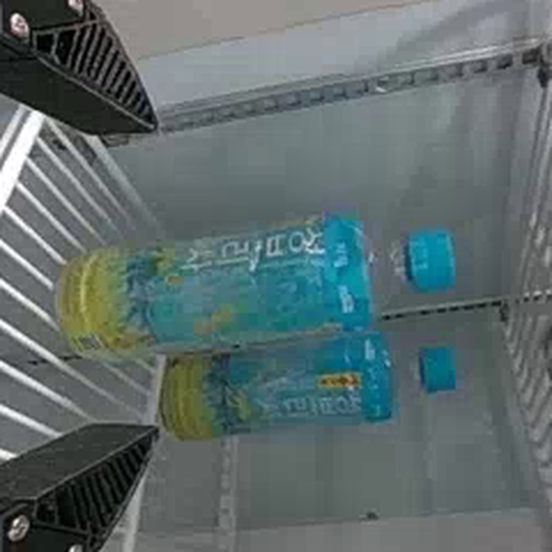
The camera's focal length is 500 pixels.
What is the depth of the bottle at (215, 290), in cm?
25.5
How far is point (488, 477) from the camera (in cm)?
45.5
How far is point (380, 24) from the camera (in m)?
0.272
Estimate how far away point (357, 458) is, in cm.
48.2
